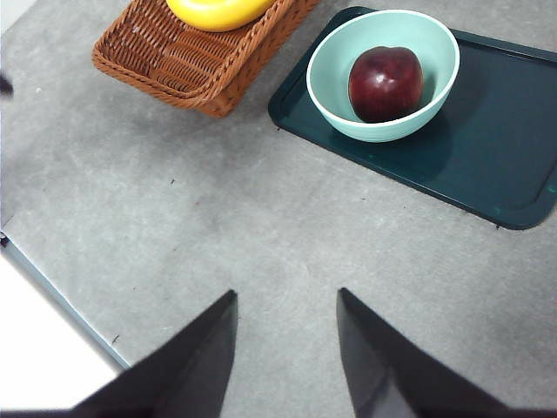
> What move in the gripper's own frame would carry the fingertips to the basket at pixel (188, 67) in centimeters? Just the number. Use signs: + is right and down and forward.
(-11, -6, 39)
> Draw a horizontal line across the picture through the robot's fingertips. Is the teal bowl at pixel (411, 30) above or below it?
above
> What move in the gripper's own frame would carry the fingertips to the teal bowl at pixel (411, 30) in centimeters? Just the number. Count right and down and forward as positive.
(11, -9, 27)
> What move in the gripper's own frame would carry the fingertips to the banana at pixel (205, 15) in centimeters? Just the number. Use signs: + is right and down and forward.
(-9, -11, 37)
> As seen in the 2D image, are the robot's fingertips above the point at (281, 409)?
yes
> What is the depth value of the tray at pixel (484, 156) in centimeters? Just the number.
32
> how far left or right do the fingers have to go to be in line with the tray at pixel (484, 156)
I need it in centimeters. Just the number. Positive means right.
16
